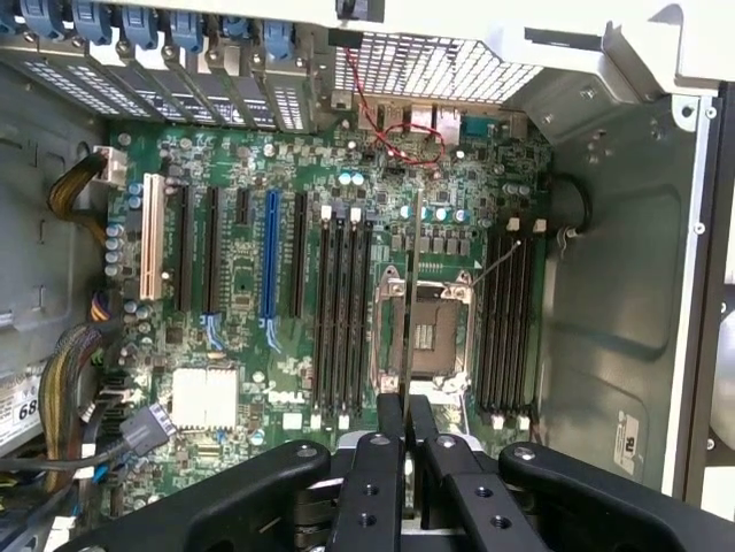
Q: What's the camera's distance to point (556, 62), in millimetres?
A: 203 mm
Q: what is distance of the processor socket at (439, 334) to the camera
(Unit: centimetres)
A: 34.9 cm
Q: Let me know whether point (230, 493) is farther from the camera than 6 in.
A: no
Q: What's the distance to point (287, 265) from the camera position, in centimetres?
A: 33.5 cm
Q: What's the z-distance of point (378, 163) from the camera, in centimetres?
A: 33.5 cm
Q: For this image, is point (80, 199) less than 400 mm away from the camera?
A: yes
